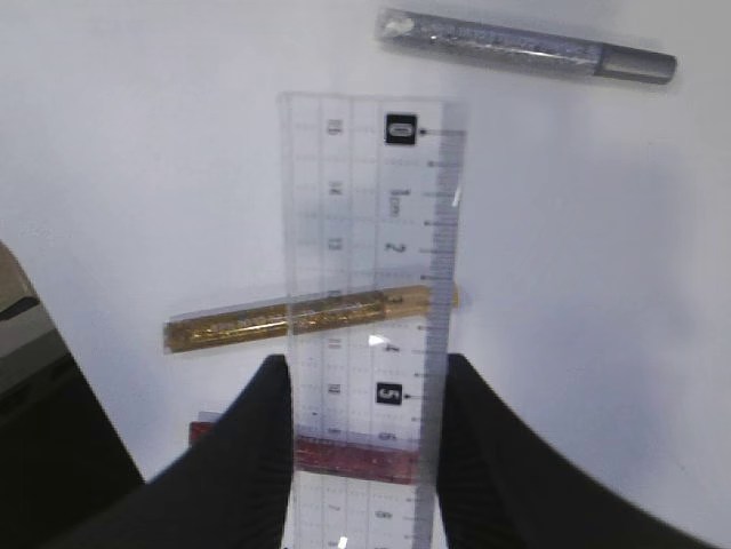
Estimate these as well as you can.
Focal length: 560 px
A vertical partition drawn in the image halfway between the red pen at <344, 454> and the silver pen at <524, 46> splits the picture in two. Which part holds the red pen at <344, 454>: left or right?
left
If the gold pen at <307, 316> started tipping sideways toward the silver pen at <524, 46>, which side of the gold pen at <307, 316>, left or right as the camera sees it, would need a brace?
right
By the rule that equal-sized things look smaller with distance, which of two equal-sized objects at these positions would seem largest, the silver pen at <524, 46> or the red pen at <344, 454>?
the red pen
